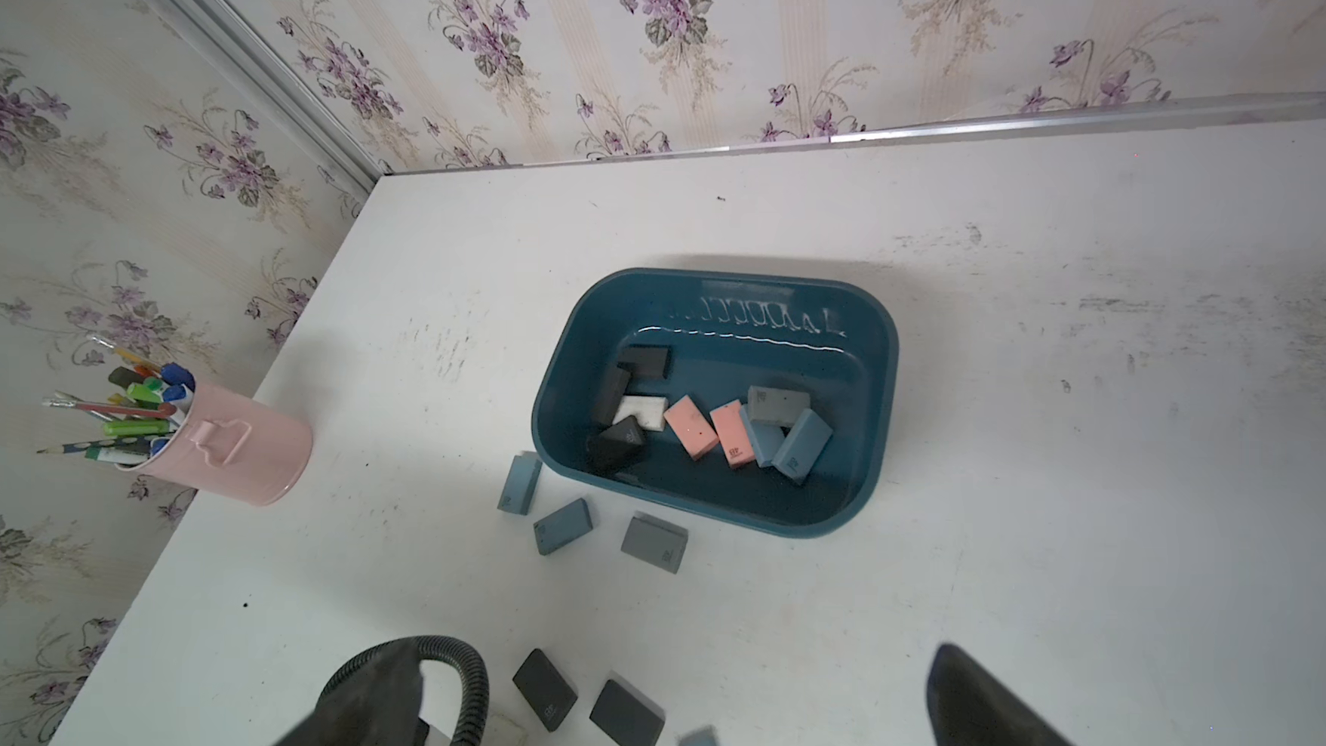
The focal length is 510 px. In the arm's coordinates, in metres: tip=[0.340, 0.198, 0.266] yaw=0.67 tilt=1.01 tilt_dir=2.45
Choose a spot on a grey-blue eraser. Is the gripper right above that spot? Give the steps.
Grey-blue eraser: pixel (565, 523)
Going straight down, the gripper lands at: (800, 685)
Gap right in the image ≈ -0.166 m
Gap up in the image ≈ 0.102 m
Image right, in the arm's axes = (cos(yaw), sin(yaw)) = (cos(0.67), sin(0.67)) = (0.784, 0.621)
Image up, in the arm's axes = (-sin(yaw), cos(yaw)) = (-0.621, 0.784)
Move = gap right · image right + gap up · image up = -0.166 · (0.784, 0.621) + 0.102 · (-0.621, 0.784) = (-0.193, -0.023) m
Goal = tip + move = (0.340, 0.198) + (-0.193, -0.023) = (0.147, 0.175) m
Distance to move = √((-0.193)² + (-0.023)²) = 0.194 m
Lined up (within 0.02 m)? 0.194 ≥ 0.02, so no
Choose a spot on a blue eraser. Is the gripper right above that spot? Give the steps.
Blue eraser: pixel (797, 454)
Going straight down, the gripper lands at: (800, 685)
Gap right in the image ≈ 0.016 m
Gap up in the image ≈ 0.129 m
Image right, in the arm's axes = (cos(yaw), sin(yaw)) = (cos(0.67), sin(0.67)) = (0.784, 0.621)
Image up, in the arm's axes = (-sin(yaw), cos(yaw)) = (-0.621, 0.784)
Move = gap right · image right + gap up · image up = 0.016 · (0.784, 0.621) + 0.129 · (-0.621, 0.784) = (-0.068, 0.111) m
Goal = tip + move = (0.340, 0.198) + (-0.068, 0.111) = (0.272, 0.309) m
Distance to move = √((-0.068)² + 0.111²) = 0.130 m
Lined up (within 0.02 m)? 0.130 ≥ 0.02, so no
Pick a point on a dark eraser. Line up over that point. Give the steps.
Dark eraser: pixel (546, 690)
Going straight down, the gripper lands at: (800, 685)
Gap right in the image ≈ -0.171 m
Gap up in the image ≈ -0.003 m
Image right, in the arm's axes = (cos(yaw), sin(yaw)) = (cos(0.67), sin(0.67)) = (0.784, 0.621)
Image up, in the arm's axes = (-sin(yaw), cos(yaw)) = (-0.621, 0.784)
Move = gap right · image right + gap up · image up = -0.171 · (0.784, 0.621) + (-0.003) · (-0.621, 0.784) = (-0.132, -0.109) m
Goal = tip + move = (0.340, 0.198) + (-0.132, -0.109) = (0.208, 0.089) m
Distance to move = √((-0.132)² + (-0.109)²) = 0.171 m
Lined up before the move (within 0.02 m)? 0.171 ≥ 0.02, so no
